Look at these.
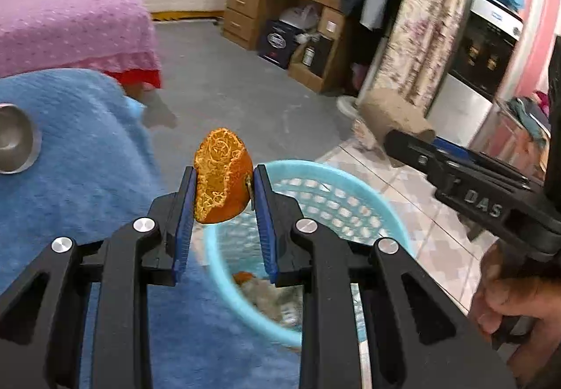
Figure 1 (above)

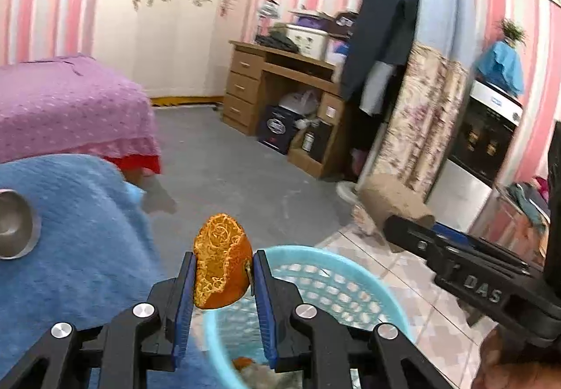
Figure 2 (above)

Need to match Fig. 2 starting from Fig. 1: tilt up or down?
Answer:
Up
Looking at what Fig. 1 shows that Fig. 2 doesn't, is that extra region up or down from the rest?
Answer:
Down
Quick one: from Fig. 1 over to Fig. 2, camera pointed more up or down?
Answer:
Up
